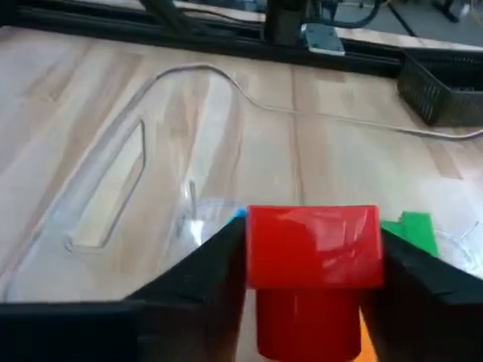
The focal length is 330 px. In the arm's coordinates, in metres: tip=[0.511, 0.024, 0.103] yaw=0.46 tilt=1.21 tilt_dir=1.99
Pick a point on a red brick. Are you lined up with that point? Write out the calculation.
Red brick: at (314, 252)
Spot straight below the gripper: (271, 361)
Offset right in the picture ≈ -0.002 m
Offset up in the picture ≈ -0.022 m, ignoring height (the point only appears above the landing spot because of the viewpoint)
Picture right, in the arm's axes = (cos(yaw), sin(yaw)) = (cos(0.46), sin(0.46)) = (0.896, 0.444)
Picture up, in the arm's axes = (-sin(yaw), cos(yaw)) = (-0.444, 0.896)
Move = offset right · picture right + offset up · picture up = -0.002 · (0.896, 0.444) + (-0.022) · (-0.444, 0.896) = (0.008, -0.021) m
Goal = tip + move = (0.511, 0.024) + (0.008, -0.021) = (0.519, 0.003) m
Length of the move = √(0.008² + (-0.021)²) = 0.022 m
Lined up (within 0.02 m)? 0.022 ≥ 0.02, so no
